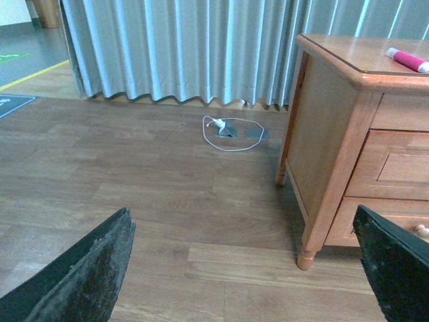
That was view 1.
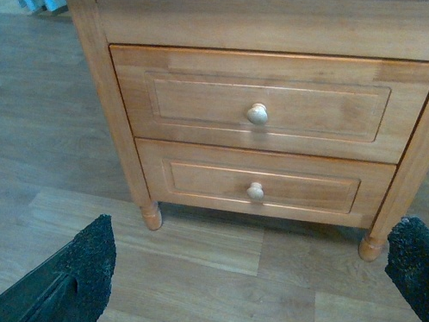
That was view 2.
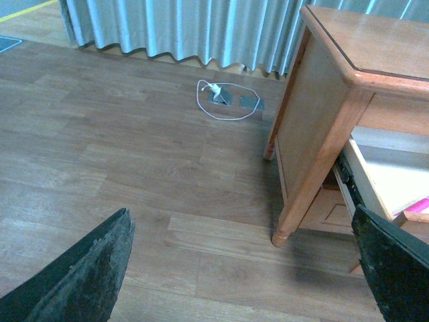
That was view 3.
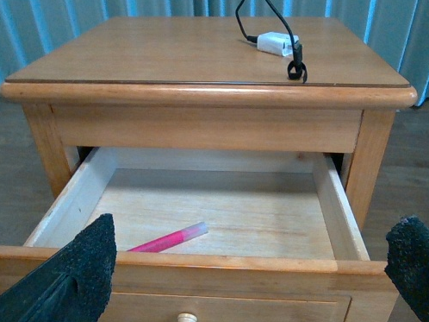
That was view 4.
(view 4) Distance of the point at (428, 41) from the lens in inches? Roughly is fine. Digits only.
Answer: 53
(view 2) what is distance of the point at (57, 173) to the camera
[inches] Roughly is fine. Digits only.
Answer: 33
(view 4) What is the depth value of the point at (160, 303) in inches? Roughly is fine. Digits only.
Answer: 13
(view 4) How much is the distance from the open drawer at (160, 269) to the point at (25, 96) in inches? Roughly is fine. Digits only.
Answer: 10
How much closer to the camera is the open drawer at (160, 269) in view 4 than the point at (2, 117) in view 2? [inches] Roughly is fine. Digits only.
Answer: 29
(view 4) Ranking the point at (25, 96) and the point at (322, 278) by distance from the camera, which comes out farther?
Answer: point at (25, 96)
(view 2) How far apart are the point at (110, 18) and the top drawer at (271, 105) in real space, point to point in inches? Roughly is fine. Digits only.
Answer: 8
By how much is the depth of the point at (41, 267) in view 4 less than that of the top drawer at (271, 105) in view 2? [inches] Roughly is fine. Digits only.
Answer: 13
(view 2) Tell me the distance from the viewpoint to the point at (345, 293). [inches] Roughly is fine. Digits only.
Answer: 23
